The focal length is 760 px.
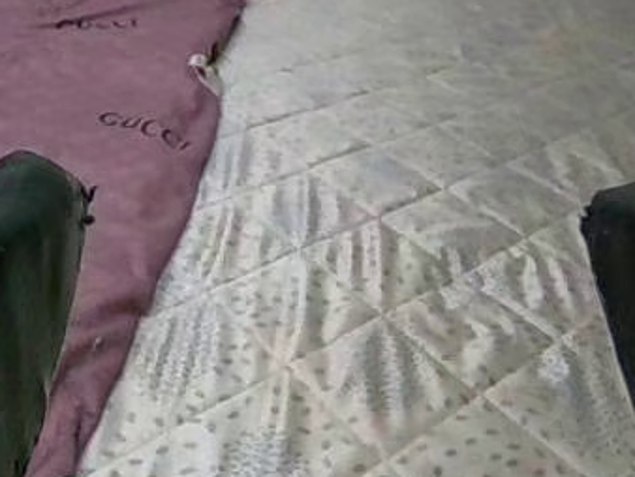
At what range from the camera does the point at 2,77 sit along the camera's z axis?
0.790m

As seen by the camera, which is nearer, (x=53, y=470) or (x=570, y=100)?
(x=53, y=470)

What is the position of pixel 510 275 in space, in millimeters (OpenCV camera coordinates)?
(163, 30, 672)

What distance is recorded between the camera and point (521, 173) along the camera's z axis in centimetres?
80.9

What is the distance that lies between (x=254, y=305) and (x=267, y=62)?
1.422 ft

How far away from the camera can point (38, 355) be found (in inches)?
3.31

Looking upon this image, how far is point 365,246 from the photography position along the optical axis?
67.5 centimetres

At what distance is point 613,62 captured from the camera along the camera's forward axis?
3.544 feet

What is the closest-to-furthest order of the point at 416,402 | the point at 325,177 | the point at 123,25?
1. the point at 416,402
2. the point at 325,177
3. the point at 123,25

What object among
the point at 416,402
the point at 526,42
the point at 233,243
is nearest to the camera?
the point at 416,402

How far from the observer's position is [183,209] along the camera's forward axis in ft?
2.206

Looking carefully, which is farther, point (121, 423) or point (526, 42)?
point (526, 42)

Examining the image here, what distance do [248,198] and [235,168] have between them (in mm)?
51

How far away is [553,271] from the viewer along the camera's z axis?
685 mm

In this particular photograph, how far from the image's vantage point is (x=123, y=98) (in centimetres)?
77.9

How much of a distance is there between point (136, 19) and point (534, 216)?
0.530 metres

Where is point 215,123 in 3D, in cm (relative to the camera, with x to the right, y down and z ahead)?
(-10.9, -12.1, 79.7)

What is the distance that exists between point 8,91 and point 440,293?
48.2 cm

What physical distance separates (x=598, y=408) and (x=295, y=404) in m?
0.216

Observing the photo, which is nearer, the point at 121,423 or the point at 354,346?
the point at 121,423

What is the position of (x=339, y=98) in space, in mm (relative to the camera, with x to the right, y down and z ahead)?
(24, -164, 892)

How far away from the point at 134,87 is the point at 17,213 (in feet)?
2.475

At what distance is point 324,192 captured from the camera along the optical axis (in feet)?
2.402
